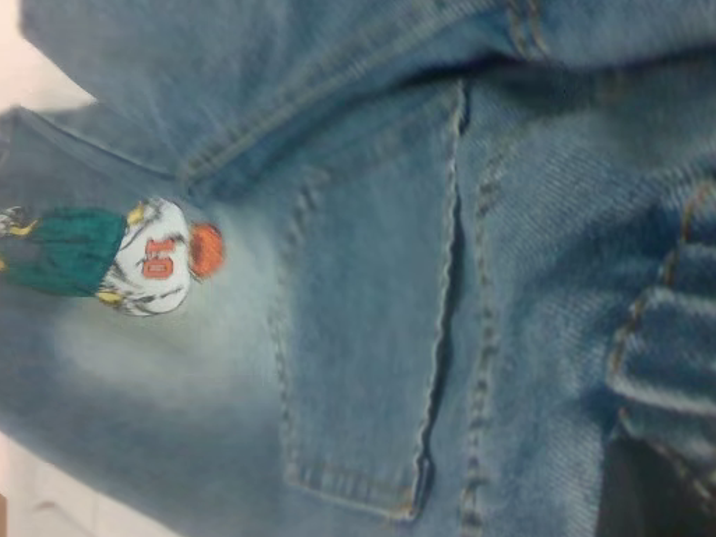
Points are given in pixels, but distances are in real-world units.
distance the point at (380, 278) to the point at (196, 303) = 0.137 m
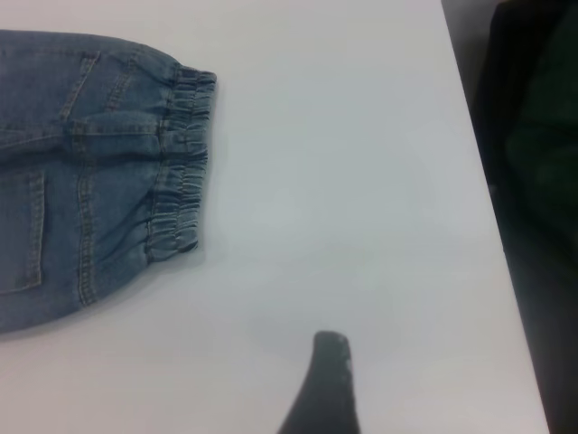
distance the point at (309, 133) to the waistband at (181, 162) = 0.130 m
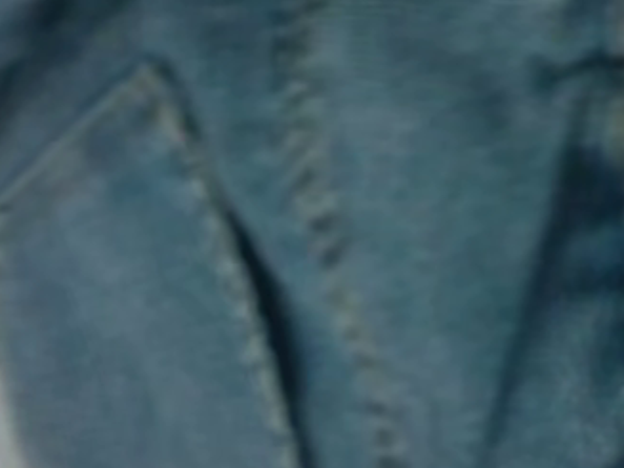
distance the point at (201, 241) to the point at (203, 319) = 0.017 m
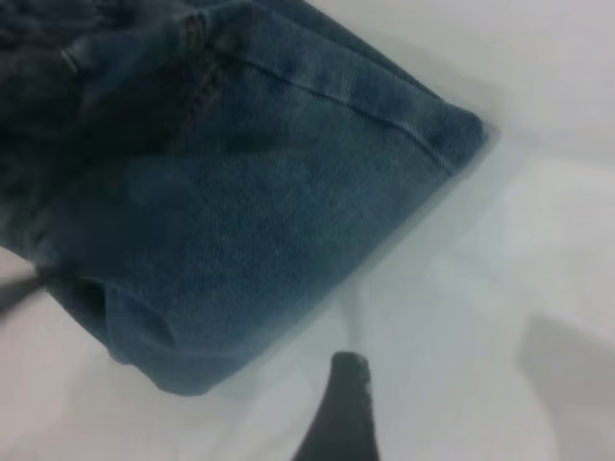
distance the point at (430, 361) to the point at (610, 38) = 0.160 m
